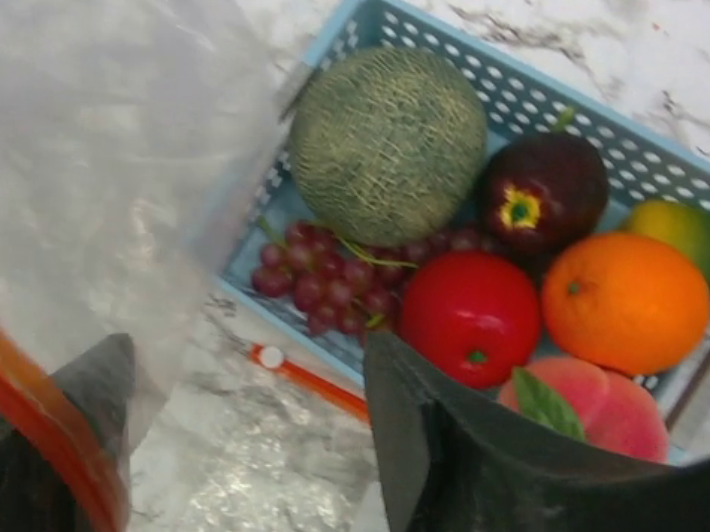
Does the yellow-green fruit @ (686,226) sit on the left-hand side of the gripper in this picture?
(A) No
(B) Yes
A
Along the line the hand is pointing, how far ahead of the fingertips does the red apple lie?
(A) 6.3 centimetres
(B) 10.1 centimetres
B
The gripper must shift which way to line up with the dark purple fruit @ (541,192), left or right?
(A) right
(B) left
A
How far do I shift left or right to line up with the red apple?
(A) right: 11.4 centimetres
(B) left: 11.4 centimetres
A
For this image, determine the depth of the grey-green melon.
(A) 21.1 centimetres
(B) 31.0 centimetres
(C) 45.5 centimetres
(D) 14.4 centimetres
B
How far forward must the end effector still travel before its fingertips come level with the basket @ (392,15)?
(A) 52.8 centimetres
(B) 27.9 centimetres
B
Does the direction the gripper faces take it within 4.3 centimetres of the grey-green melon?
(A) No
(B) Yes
A
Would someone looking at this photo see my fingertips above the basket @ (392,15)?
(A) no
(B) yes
A
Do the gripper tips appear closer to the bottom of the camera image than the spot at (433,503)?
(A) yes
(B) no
B
